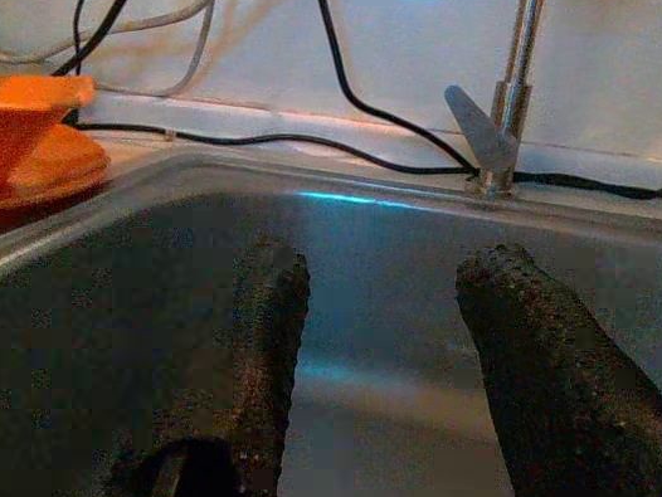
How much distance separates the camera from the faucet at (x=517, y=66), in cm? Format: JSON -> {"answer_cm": 36.2}
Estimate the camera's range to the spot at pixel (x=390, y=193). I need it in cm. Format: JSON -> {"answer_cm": 38.4}
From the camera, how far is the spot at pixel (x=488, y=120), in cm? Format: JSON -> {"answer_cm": 34.9}
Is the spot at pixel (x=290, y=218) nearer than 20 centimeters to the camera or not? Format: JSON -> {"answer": false}
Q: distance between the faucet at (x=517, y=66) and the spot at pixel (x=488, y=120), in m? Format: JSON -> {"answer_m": 0.053}
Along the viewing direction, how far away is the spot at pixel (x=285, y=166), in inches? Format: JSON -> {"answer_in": 16.1}
